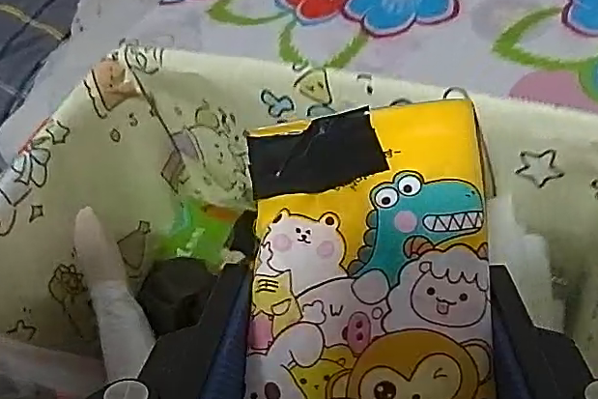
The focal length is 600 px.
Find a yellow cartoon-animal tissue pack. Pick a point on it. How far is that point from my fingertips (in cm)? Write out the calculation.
Where the fingertips would meet: at (365, 295), depth: about 12.9 cm
Yellow cartoon-animal tissue pack: at (368, 326), depth: about 10.1 cm
Ahead = object depth - fingertip depth = 10.1 - 12.9 = -2.8 cm
Right of the fingertips: about 0.0 cm
Down from the fingertips: about -0.2 cm
Total distance = sqrt(ahead^2 + right^2 + down^2) = sqrt((-2.8)^2 + 0.0^2 + (-0.2)^2) = 2.8 cm
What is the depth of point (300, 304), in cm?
10.7
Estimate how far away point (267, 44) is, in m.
0.363
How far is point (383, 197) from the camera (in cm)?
11.5
